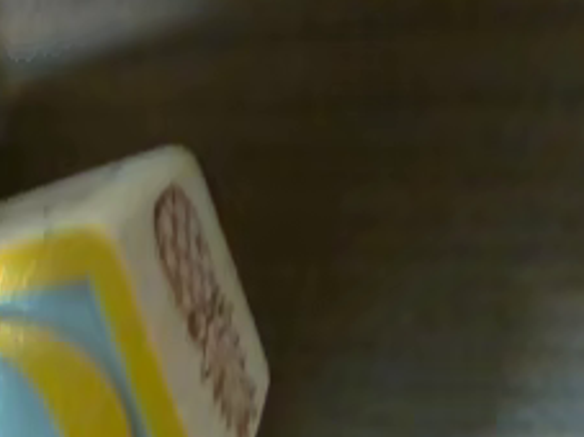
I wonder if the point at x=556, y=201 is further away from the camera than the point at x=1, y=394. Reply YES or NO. YES
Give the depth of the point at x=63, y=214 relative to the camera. 2.4 inches
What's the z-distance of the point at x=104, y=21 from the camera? 3.3 inches
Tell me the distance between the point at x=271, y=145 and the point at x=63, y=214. 1.2 inches
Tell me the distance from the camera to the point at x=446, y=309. 3.5 inches
